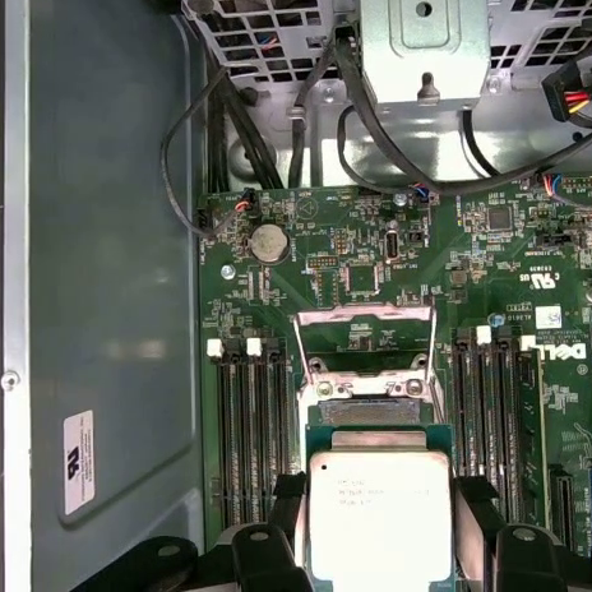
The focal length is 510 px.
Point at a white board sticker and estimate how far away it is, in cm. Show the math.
Position in the image: (78, 426)
Opposite edges: (77, 415), (80, 507)
Size in pixels = √((80 - 77)² + (507 - 415)²) = 92 px
Actual size ≈ 3.0 cm
Distance from the camera = focal length · actual size / size in pixels = 510 · 3.0 / 92 = 16.6 cm
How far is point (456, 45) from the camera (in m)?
0.190
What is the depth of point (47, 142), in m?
0.139
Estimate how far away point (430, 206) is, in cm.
26.9
